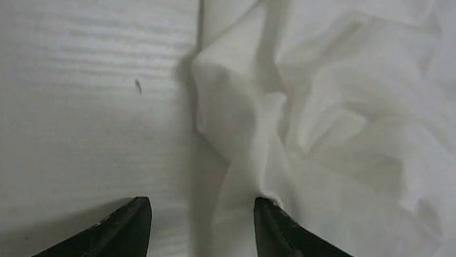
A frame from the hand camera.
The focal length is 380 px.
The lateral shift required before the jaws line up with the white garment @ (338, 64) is 6.2 cm right.
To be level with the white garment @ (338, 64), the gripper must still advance 6.2 cm.
